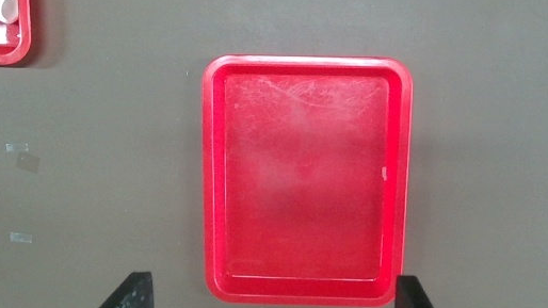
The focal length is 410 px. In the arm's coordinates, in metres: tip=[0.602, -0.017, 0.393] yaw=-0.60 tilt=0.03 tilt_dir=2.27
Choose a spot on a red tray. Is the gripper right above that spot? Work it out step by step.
Red tray: pixel (306, 134)
Going straight down, the gripper lands at: (304, 146)
Offset right in the image ~ 0.004 m
Offset up in the image ~ 0.016 m
Image right, in the arm's axes = (cos(yaw), sin(yaw)) = (cos(-0.60), sin(-0.60)) = (0.825, -0.565)
Image up, in the arm's axes = (-sin(yaw), cos(yaw)) = (0.565, 0.825)
Move = offset right * image right + offset up * image up = 0.004 * (0.825, -0.565) + 0.016 * (0.565, 0.825) = (0.012, 0.011) m
New position = tip + move = (0.602, -0.017) + (0.012, 0.011) = (0.614, -0.006) m
Length of the move = sqrt(0.012**2 + 0.011**2) = 0.016 m
Lined up (within 0.02 m)? 0.016 < 0.02, so yes
